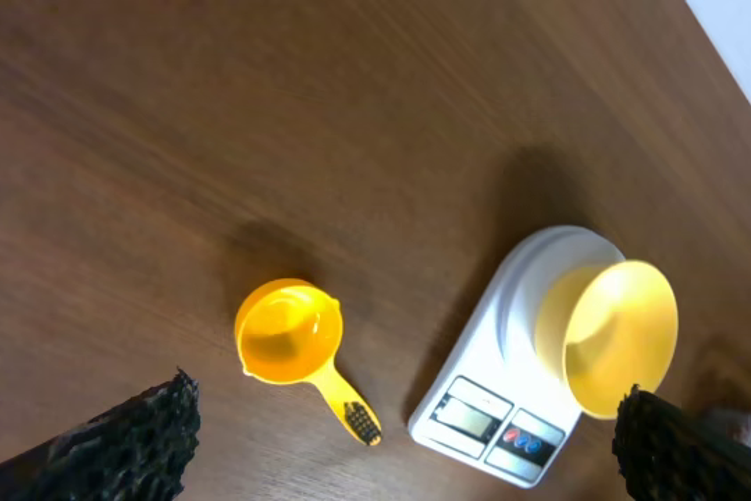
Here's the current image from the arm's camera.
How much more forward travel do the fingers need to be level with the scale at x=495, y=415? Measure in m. 0.204 meters
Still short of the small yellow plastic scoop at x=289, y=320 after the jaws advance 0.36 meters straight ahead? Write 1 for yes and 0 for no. 0
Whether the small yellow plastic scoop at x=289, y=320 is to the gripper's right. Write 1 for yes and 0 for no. 0
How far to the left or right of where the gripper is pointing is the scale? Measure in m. Right: 0.067 meters
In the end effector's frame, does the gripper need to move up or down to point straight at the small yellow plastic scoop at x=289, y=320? Down
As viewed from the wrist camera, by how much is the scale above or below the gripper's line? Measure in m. Down: 0.213 meters
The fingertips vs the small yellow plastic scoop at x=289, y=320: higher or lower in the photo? Lower
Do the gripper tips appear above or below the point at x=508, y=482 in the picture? Above
